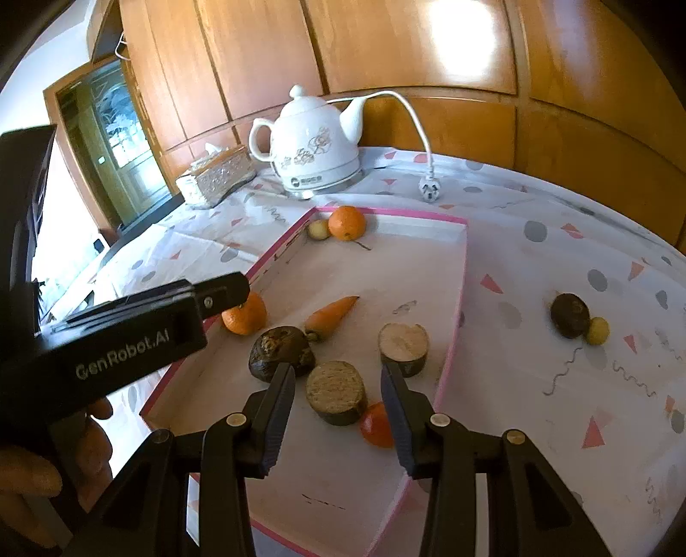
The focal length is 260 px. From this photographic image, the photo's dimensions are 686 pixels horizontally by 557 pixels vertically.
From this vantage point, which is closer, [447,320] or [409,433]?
[409,433]

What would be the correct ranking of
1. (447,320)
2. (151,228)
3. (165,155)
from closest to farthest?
1. (447,320)
2. (151,228)
3. (165,155)

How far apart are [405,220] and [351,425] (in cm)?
21.3

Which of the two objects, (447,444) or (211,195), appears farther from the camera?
(211,195)

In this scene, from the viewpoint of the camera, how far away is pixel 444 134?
368mm

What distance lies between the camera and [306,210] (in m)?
0.366

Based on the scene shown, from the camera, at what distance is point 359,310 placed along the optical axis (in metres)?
0.217

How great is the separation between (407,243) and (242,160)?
0.491 metres

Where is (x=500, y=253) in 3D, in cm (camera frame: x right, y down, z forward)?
(17.2, -4.8, 23.6)

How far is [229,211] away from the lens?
0.465 metres

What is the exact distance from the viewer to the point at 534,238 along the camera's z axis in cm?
24.0

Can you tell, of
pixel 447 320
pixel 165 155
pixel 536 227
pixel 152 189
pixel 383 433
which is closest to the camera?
pixel 383 433

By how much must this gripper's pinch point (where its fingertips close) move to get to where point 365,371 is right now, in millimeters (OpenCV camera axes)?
(19, 14, 48)

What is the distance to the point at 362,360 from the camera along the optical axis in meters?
0.184

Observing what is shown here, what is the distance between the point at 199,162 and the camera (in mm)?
488

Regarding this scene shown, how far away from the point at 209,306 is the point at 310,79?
560 millimetres

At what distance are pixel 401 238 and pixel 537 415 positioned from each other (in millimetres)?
216

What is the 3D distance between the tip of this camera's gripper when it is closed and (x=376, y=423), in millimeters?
37

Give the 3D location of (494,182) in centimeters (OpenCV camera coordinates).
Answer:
(25.2, -18.7, 33.8)

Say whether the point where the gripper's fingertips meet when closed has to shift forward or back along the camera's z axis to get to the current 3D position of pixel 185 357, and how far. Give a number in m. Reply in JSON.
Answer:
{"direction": "back", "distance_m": 0.056}

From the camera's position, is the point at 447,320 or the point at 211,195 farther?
the point at 211,195

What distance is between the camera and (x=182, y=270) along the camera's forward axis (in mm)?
346

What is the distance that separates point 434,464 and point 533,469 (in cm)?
3.2

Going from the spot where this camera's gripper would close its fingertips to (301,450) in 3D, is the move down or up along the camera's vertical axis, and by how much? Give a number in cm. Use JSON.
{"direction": "down", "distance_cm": 5.9}

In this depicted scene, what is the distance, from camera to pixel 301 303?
23.7cm

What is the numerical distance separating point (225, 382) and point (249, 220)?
293 millimetres

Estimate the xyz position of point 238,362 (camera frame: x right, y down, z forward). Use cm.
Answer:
(-8.2, 5.2, 20.3)
